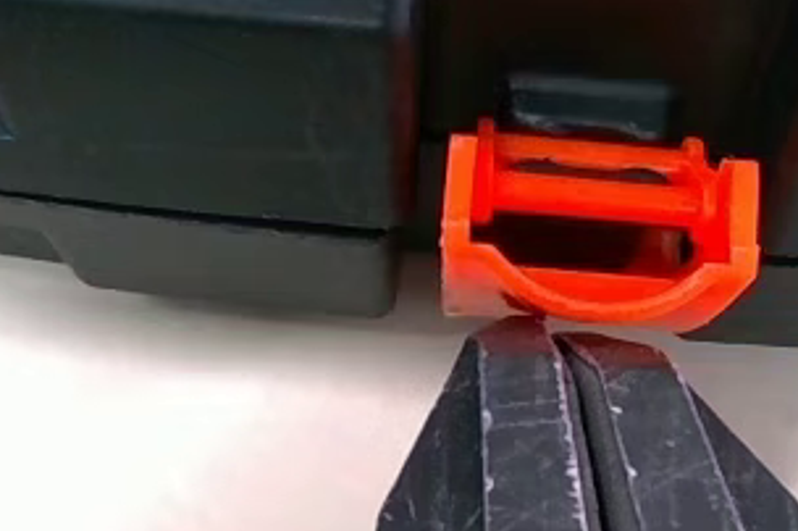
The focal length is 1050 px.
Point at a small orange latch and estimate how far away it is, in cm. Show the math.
Pixel: (565, 227)
Opposite edges: (445, 215), (756, 239)
Apparent size = sqrt((756 - 445)^2 + (239 - 215)^2) = 312 px
Actual size ≈ 2.9 cm
Depth = focal length * actual size / apparent size = 1050 * 2.9 / 312 = 9.8 cm
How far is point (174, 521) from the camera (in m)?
0.118
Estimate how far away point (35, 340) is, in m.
0.126
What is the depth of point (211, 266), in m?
0.119
